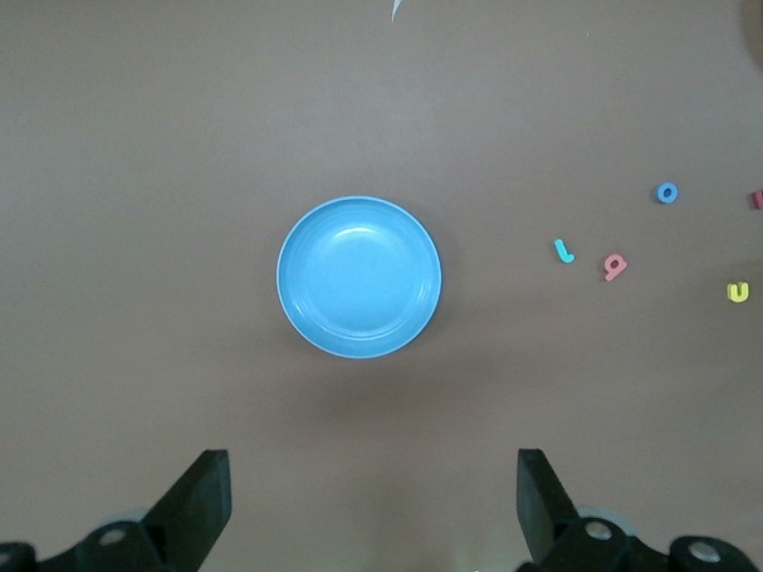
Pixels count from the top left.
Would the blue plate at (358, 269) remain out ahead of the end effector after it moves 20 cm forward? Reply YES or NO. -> YES
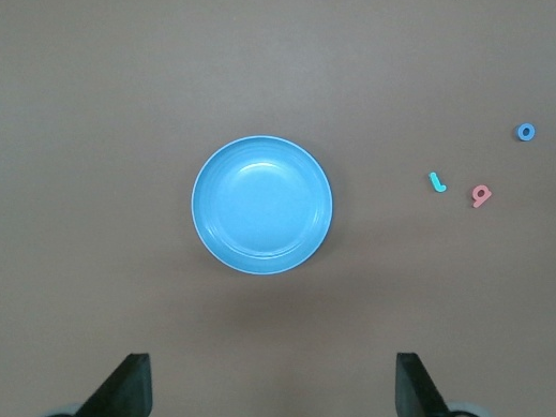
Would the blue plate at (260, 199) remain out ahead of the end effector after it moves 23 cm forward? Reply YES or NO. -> YES
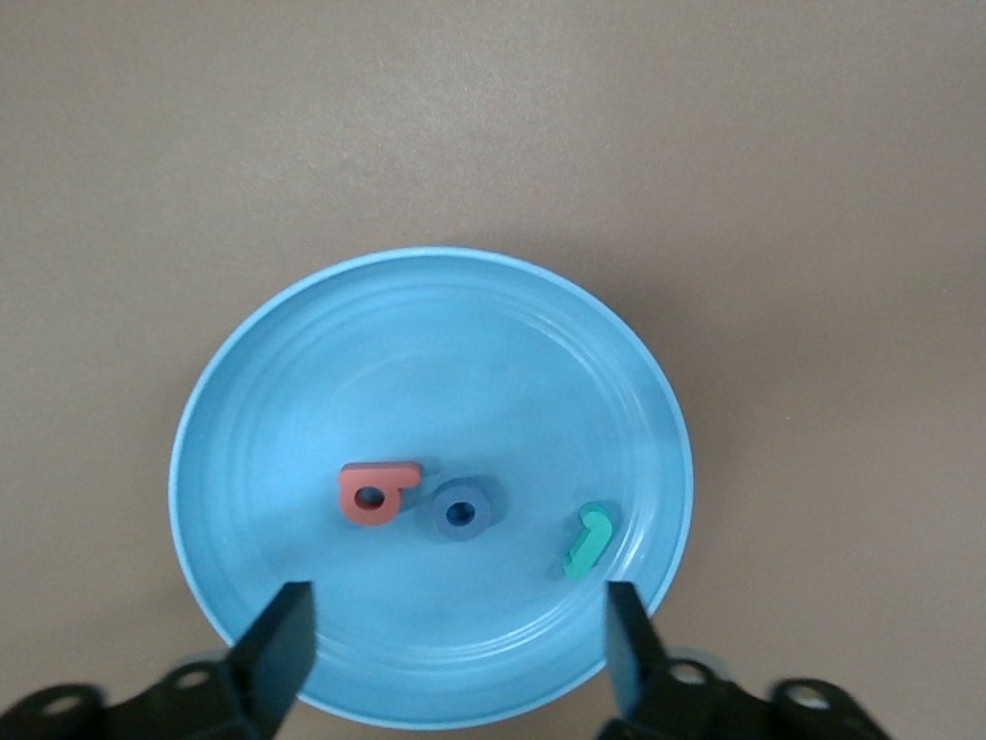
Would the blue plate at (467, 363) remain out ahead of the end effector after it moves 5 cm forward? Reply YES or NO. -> YES
